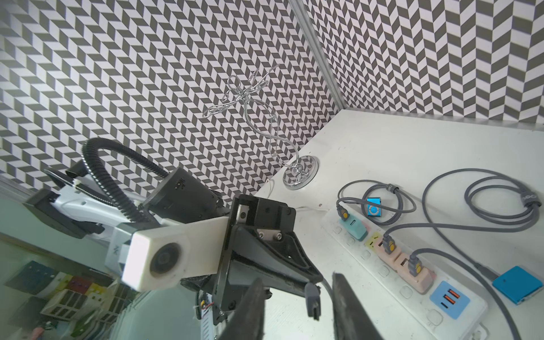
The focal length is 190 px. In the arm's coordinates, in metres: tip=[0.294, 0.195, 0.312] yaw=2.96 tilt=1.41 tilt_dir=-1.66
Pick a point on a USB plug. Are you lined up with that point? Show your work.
USB plug: at (312, 297)
Where the gripper would land if it went straight down: (318, 309)
Gap right in the image: about -0.002 m
Gap up in the image: about 0.006 m
Image right, in the arm's axes = (cos(yaw), sin(yaw)) = (cos(2.96), sin(2.96)) = (-0.984, 0.181)
Image up, in the arm's axes = (-sin(yaw), cos(yaw)) = (-0.181, -0.984)
Move = gap right * image right + gap up * image up = -0.002 * (-0.984, 0.181) + 0.006 * (-0.181, -0.984) = (0.001, -0.006) m
Goal = tip + move = (0.294, 0.195) + (0.001, -0.006) = (0.295, 0.189) m
Length of the move = sqrt(0.001^2 + (-0.006)^2) = 0.006 m
Lined up (within 0.02 m)? 0.006 < 0.02, so yes
